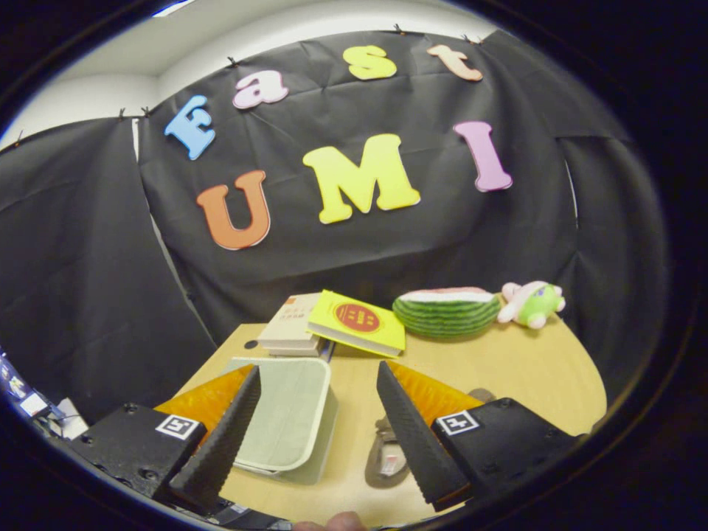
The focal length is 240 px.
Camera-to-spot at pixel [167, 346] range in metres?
Roughly 0.761 meters
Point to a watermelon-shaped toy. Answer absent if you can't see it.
[447, 311]
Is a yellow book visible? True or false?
True
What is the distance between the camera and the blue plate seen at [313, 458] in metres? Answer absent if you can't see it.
absent
